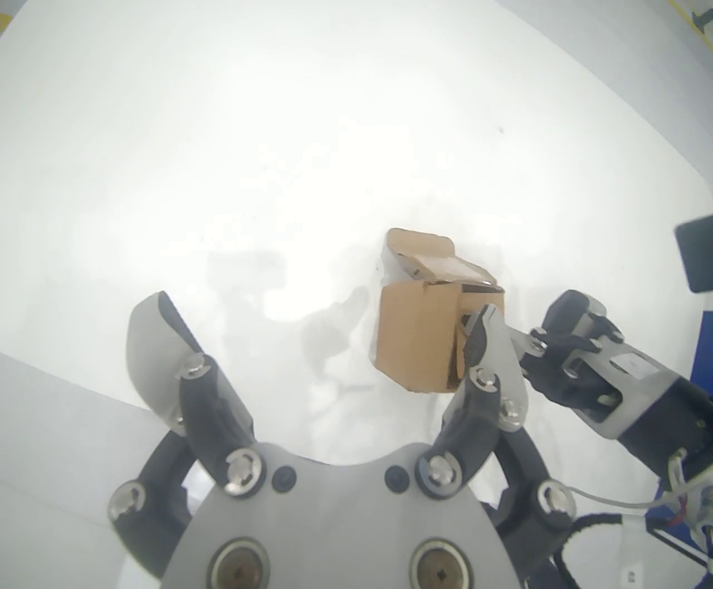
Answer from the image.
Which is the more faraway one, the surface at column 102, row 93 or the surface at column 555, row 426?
The surface at column 555, row 426.
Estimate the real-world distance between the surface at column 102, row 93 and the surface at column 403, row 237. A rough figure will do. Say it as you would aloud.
Thirty-two centimetres.
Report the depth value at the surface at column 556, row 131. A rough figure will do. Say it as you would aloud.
Thirty-three centimetres.
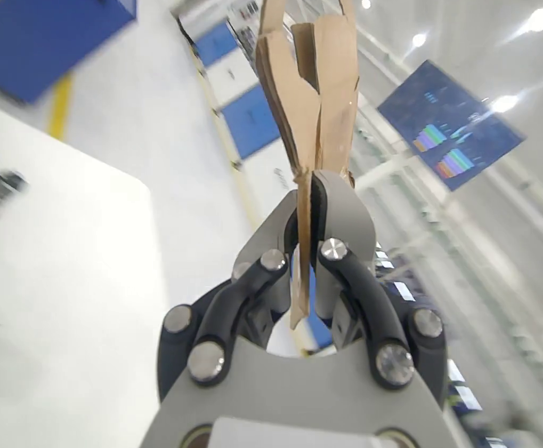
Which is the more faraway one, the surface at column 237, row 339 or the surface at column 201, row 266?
The surface at column 201, row 266.
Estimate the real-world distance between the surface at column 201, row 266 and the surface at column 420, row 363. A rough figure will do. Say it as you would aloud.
Two hundred forty-one centimetres.
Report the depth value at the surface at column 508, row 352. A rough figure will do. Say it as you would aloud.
Three hundred seventy-one centimetres.
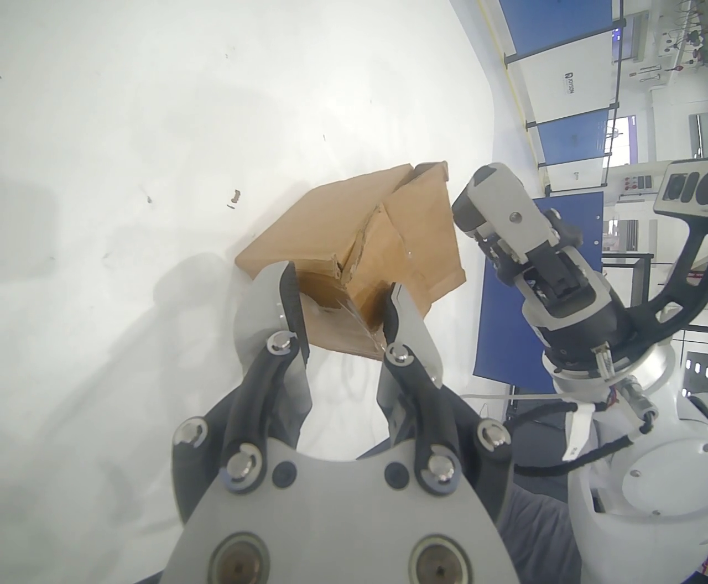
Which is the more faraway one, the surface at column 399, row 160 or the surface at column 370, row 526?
The surface at column 399, row 160.
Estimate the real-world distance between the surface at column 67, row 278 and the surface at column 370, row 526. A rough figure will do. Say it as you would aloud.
Fourteen centimetres.
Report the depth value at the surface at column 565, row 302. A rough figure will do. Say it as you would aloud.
Fifteen centimetres.
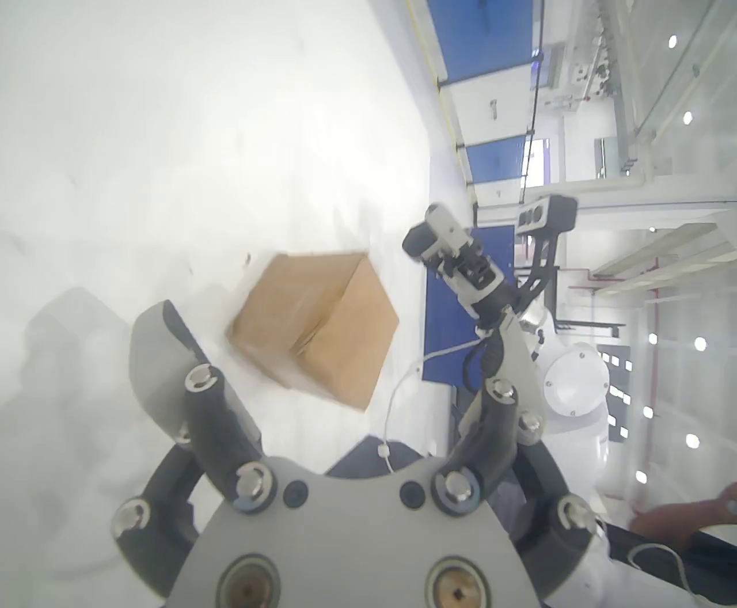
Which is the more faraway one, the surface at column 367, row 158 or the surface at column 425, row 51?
The surface at column 425, row 51.
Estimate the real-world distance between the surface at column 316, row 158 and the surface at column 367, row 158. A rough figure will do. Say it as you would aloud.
Twelve centimetres.
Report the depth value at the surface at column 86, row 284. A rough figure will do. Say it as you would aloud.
Eleven centimetres.
